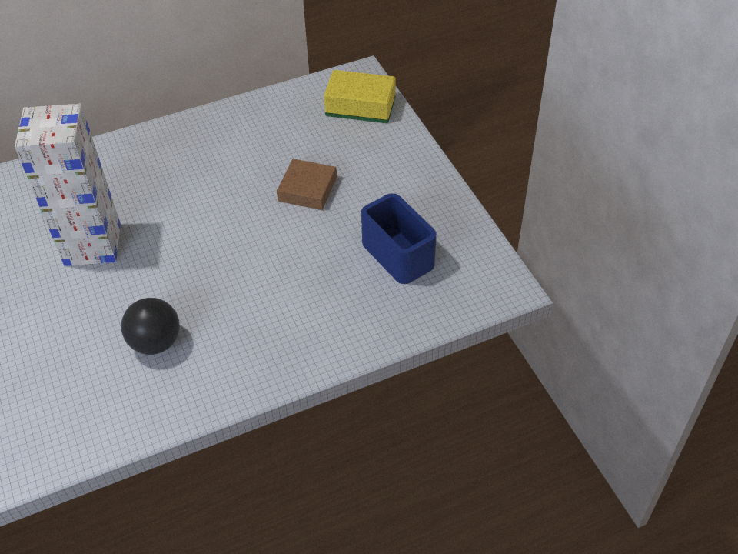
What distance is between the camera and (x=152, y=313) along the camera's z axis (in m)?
1.066

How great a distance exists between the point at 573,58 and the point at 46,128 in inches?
35.20

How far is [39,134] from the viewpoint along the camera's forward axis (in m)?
1.053

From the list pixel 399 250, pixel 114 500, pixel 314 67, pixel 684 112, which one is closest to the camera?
pixel 399 250

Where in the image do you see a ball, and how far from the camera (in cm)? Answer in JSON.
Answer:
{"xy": [150, 325], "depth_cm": 106.2}

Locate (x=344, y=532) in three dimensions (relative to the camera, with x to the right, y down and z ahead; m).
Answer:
(-0.050, 0.528, 1.942)

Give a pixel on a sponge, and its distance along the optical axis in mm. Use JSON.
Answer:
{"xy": [360, 96], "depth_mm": 1342}

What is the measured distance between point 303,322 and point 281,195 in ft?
0.674

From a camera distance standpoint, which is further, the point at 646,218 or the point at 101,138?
the point at 646,218

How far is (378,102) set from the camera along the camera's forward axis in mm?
1335

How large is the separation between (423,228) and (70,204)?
0.426m

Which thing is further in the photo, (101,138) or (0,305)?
(101,138)

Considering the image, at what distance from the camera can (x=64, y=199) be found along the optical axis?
1110mm

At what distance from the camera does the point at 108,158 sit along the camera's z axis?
1.327 metres

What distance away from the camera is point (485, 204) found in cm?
253.3

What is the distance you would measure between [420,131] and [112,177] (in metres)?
0.438

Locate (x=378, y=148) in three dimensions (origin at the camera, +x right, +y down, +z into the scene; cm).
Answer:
(1.4, -18.1, 132.9)

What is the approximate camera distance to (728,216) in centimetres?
132.2

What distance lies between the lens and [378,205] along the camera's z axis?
1182mm
